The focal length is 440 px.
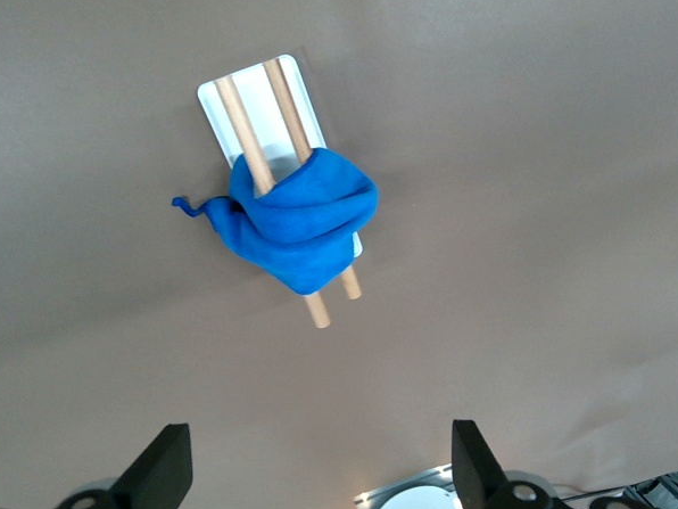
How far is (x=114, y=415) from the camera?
56.8 cm

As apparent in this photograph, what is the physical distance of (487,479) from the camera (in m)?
0.111

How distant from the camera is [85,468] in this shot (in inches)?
23.17

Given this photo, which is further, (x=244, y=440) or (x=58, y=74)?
(x=244, y=440)

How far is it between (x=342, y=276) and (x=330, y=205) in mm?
87

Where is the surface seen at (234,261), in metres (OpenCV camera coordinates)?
(-0.123, 0.008, 0.526)

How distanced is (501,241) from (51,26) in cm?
54.6

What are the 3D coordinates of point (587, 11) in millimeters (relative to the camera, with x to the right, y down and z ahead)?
(285, -278, 497)

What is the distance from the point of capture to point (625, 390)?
73.9 cm

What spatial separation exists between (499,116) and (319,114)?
0.218 metres

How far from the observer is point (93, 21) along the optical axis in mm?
417

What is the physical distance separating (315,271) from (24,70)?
0.333 metres

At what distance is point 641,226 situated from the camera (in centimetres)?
61.9

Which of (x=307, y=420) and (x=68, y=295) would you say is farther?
(x=307, y=420)

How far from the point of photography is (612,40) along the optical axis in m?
0.515

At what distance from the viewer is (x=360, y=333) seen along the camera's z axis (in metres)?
0.595

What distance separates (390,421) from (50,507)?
48.2cm

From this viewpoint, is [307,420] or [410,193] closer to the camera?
[410,193]

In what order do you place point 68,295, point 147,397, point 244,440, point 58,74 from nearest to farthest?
point 58,74 < point 68,295 < point 147,397 < point 244,440

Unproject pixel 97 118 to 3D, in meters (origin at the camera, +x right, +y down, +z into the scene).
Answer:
(-0.241, -0.135, 0.446)

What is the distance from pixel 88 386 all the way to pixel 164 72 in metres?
0.385

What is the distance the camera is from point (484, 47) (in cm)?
49.0

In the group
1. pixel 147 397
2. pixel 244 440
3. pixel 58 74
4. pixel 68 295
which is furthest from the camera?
pixel 244 440
